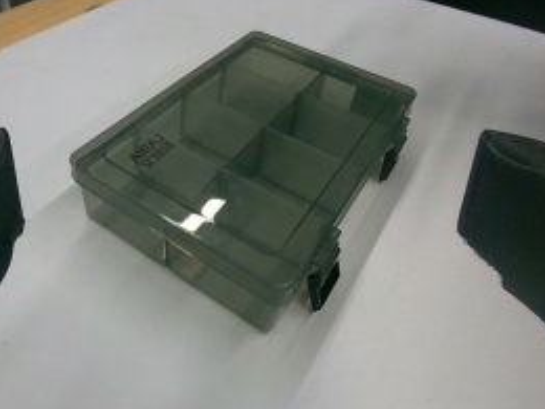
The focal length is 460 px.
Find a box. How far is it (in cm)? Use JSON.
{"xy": [221, 179], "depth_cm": 24.4}
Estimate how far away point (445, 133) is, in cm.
35.8
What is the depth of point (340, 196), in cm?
23.6
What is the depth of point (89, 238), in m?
0.26
